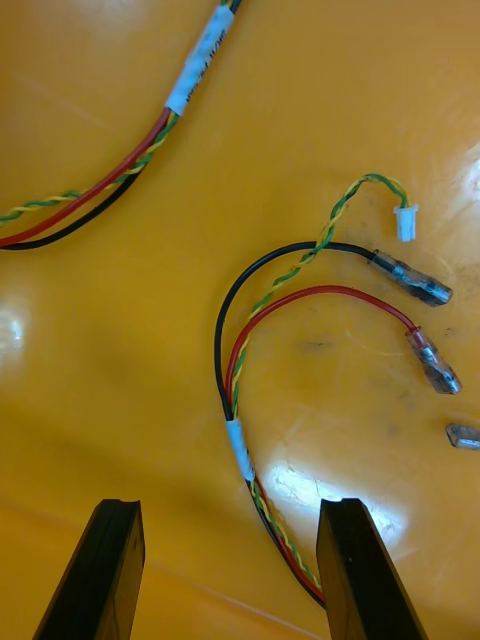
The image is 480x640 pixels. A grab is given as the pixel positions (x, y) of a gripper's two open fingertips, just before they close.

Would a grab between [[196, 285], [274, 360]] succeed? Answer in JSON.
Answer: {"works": false, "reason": "misses"}

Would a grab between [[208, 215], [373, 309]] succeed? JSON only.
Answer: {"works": true}

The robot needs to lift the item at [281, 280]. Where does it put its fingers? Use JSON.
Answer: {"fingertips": [[250, 242], [322, 300]]}

